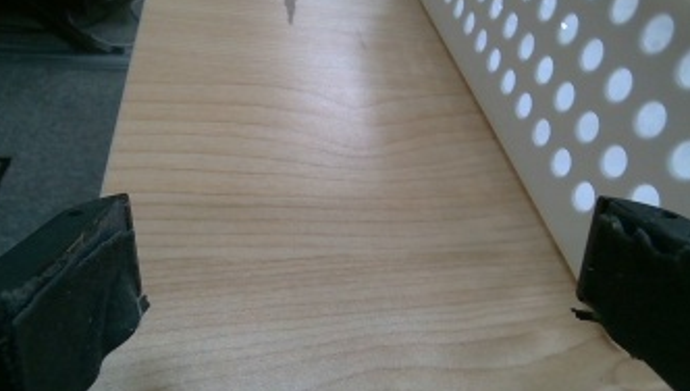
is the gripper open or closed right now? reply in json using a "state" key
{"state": "open"}
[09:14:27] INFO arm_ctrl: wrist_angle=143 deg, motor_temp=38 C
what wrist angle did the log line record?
the log recorded a wrist angle of 143 deg.
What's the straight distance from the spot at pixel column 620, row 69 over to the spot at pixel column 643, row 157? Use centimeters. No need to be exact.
about 3 cm
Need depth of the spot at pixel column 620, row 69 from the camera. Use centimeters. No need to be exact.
about 13 cm
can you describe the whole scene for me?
the camera looks along a light wooden surface with visible grain, with a dark gripper finger on each side of the view. a pale panel full of round holes runs along the right, and there's a dark grey floor over on the left. nothing is being held between the fingers.
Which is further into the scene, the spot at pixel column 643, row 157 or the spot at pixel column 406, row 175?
the spot at pixel column 406, row 175
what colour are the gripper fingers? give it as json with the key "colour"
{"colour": "black"}
